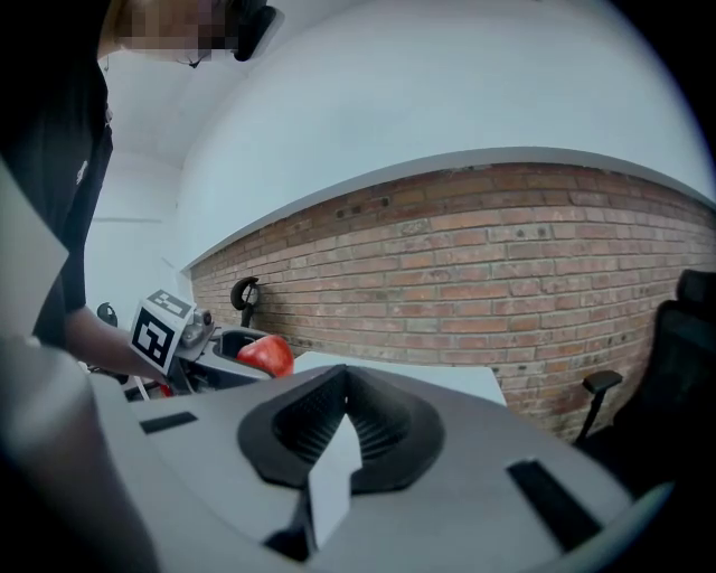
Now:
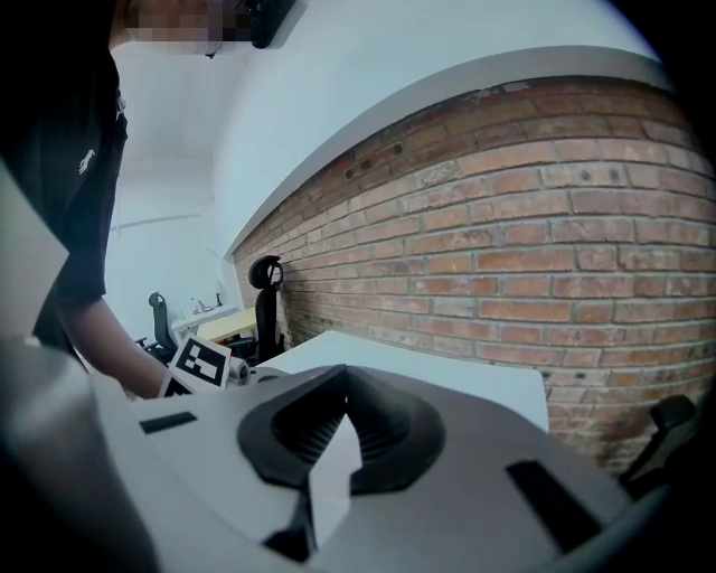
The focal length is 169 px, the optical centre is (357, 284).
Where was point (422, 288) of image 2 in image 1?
[398, 311]
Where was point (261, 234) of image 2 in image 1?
[232, 253]
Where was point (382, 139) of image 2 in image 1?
[372, 191]
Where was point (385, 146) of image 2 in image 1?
[374, 197]
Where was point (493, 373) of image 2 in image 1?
[456, 372]
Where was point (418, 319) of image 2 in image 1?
[395, 336]
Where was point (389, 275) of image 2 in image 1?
[371, 302]
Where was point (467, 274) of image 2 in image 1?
[432, 301]
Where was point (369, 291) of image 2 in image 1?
[352, 314]
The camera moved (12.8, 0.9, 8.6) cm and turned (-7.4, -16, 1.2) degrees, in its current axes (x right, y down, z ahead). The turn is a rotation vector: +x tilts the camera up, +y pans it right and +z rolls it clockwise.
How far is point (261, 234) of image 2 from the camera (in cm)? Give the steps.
In image 1: (232, 253)
Lens distortion: too large to triangulate
Estimated depth ≈ 111.7 cm
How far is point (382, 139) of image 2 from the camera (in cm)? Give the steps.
In image 1: (372, 191)
Lens distortion: too large to triangulate
Estimated depth ≈ 41.0 cm
